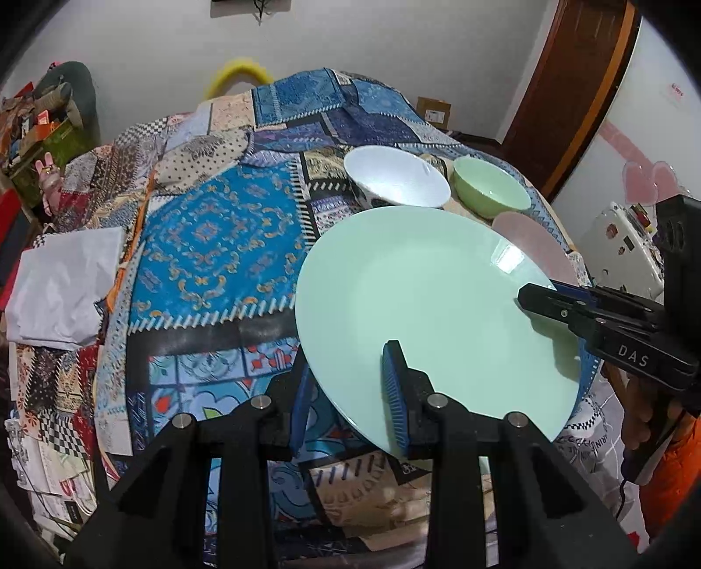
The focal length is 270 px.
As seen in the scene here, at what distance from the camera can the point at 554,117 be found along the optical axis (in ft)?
4.186

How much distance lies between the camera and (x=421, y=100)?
1.263 metres

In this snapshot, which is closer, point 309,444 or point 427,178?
point 309,444

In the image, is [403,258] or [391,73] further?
[391,73]

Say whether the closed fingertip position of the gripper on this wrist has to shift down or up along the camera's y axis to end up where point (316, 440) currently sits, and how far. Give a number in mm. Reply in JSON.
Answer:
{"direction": "down", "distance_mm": 86}

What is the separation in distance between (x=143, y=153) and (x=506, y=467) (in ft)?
3.355

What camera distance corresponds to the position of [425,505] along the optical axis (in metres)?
0.148

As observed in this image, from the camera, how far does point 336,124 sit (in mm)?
573

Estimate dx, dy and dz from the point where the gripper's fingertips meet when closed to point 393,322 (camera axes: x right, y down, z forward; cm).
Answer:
(2.1, -1.5, 0.5)

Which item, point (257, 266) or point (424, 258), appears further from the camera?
point (257, 266)

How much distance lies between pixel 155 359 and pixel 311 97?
73.2 centimetres

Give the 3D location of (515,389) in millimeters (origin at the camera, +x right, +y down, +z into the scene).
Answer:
(91, 59, 122)

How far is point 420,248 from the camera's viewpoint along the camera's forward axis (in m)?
0.166

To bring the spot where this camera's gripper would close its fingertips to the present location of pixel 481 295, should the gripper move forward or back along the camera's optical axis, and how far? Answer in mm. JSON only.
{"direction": "forward", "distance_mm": 28}

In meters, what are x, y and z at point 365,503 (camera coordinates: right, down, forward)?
(0.010, 0.162, 0.149)

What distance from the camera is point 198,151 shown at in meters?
0.463

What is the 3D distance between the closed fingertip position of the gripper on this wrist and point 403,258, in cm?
6.6

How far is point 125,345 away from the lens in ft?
0.641

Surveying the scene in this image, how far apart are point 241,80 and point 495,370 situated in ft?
5.300

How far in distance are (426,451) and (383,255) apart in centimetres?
11.2

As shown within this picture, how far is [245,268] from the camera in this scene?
0.877ft

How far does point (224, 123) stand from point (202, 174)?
0.788 ft

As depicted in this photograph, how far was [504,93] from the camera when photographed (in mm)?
1512

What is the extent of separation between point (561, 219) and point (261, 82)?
1.763 metres

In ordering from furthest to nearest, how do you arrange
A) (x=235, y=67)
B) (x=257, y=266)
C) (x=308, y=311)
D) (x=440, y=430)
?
(x=235, y=67) → (x=257, y=266) → (x=308, y=311) → (x=440, y=430)

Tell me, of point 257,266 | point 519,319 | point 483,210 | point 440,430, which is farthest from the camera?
point 483,210

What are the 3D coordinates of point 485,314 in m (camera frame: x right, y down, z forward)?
(0.082, 0.020, 0.151)
